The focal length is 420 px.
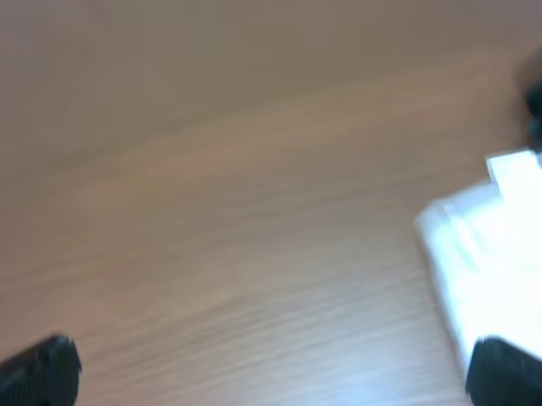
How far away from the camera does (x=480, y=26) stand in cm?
49.6

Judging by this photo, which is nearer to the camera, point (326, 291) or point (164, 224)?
point (326, 291)

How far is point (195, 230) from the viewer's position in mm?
476

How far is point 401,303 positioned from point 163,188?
1.012 feet

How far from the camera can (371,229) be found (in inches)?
16.68

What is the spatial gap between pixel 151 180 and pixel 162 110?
0.09 meters

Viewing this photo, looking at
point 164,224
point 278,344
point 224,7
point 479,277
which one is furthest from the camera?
point 164,224

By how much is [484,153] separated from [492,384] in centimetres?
40.5

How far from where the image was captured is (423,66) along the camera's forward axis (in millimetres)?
522

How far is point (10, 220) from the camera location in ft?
1.82

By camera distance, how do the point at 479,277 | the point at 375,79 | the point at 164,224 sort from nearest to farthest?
1. the point at 479,277
2. the point at 164,224
3. the point at 375,79

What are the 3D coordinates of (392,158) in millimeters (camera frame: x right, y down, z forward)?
(134, -49, 462)

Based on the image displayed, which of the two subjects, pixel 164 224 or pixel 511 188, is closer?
pixel 511 188

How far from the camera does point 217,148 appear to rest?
0.53 meters

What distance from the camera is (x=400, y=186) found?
0.44 m

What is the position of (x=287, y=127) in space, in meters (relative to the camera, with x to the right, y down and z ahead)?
(0.021, -0.094, 0.523)

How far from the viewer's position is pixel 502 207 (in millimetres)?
354

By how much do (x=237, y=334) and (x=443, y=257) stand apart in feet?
0.66

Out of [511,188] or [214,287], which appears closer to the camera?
[511,188]

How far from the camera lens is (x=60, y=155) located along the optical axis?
0.57 meters

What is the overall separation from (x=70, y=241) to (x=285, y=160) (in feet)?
0.92

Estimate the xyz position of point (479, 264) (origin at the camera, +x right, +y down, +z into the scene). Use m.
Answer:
(0.171, 0.050, 0.342)

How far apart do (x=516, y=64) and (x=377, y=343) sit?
36.9 centimetres
